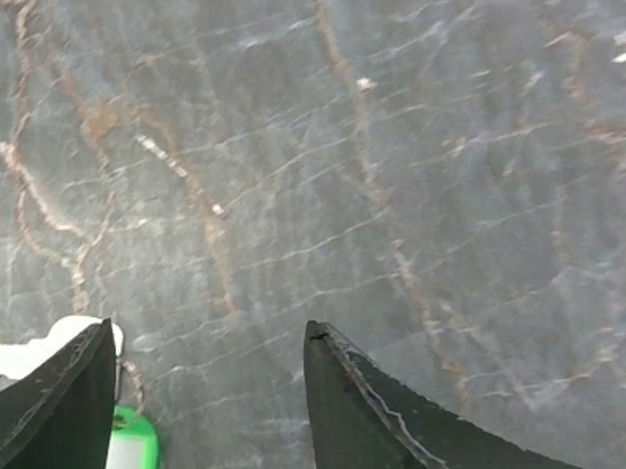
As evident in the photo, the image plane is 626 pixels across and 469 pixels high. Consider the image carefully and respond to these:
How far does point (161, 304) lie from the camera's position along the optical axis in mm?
178

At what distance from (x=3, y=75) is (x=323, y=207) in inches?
3.97

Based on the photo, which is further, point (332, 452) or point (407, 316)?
point (407, 316)

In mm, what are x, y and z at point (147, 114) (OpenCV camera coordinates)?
(-48, -34, 191)

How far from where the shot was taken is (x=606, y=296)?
0.626ft

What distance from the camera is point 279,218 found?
18.7 cm

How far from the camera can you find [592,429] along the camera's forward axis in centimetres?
18.2

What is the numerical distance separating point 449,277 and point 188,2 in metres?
0.110

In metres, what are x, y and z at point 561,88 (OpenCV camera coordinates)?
(0.069, -0.041, 0.205)

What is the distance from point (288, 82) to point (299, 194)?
1.34 inches

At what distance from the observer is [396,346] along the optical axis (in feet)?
0.596

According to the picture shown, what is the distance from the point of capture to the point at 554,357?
18.5 centimetres

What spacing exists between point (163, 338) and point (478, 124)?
4.18 inches

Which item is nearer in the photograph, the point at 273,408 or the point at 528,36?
the point at 273,408

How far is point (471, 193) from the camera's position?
0.638 ft

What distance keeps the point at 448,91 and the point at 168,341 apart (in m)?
0.106

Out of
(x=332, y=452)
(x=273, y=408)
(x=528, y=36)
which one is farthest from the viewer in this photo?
(x=528, y=36)

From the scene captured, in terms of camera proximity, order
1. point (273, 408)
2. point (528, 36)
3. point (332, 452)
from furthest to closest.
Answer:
point (528, 36)
point (273, 408)
point (332, 452)

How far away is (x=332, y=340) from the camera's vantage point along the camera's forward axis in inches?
5.33

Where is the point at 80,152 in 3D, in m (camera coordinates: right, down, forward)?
(-0.066, -0.023, 0.186)

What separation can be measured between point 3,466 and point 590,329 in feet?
0.521

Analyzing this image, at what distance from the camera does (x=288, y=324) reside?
0.590 feet

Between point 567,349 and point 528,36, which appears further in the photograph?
point 528,36
